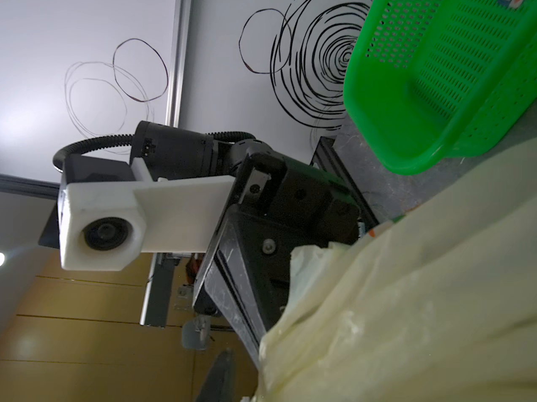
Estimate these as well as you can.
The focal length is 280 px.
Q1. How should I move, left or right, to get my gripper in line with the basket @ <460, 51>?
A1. right

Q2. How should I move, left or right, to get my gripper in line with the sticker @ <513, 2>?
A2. right

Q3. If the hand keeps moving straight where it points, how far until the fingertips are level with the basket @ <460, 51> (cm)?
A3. 34.6 cm

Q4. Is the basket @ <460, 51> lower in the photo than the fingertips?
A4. no

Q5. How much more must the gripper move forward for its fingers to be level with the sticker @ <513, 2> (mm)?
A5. 304 mm

